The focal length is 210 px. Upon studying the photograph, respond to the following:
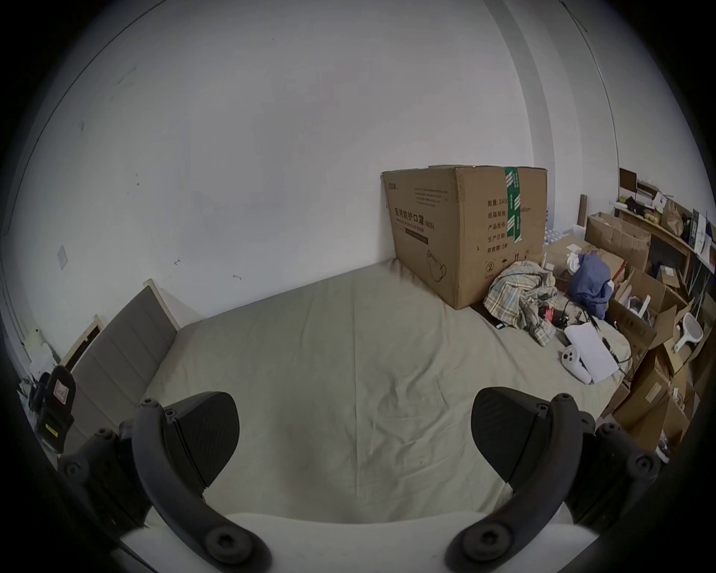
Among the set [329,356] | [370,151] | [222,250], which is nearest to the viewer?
[329,356]

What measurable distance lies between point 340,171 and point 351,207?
0.155 m

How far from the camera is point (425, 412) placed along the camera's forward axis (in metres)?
0.366

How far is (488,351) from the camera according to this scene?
44.1 centimetres

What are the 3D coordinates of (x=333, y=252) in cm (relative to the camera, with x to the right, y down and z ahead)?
(-10.4, -15.0, 90.6)

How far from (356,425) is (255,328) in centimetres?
56.3

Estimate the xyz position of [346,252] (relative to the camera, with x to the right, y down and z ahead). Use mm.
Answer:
(-51, -149, 915)

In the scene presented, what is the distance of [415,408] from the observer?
37.9cm

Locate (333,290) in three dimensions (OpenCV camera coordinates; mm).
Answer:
(-99, 14, 873)

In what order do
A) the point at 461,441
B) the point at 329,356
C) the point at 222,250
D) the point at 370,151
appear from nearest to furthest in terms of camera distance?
the point at 461,441, the point at 329,356, the point at 370,151, the point at 222,250

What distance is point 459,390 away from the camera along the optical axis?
383mm

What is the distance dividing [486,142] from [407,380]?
101.8cm

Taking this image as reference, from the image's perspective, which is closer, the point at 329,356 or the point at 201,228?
the point at 329,356

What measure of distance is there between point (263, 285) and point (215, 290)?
25.3 centimetres

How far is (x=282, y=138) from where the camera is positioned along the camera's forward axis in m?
0.640

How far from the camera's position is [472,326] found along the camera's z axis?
525 mm

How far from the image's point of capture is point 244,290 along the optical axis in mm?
910

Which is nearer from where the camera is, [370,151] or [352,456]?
[352,456]

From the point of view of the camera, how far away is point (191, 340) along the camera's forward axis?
0.784m

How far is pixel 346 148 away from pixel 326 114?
162 mm

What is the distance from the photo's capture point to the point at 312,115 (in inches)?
24.22

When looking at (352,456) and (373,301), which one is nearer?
(352,456)

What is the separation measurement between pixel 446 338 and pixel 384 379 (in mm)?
197
